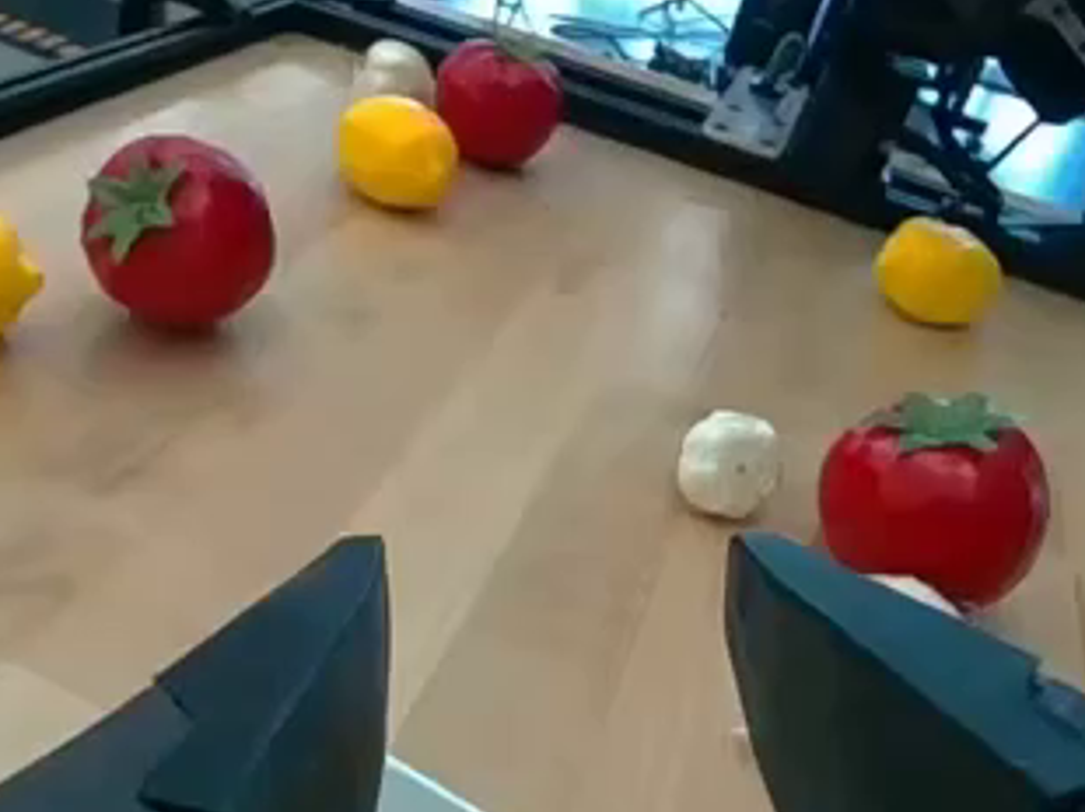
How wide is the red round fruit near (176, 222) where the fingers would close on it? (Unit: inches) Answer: 2.6 in
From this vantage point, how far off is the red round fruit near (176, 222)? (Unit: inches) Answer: 15.1 in
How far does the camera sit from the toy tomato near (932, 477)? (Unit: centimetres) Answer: 34.6 cm
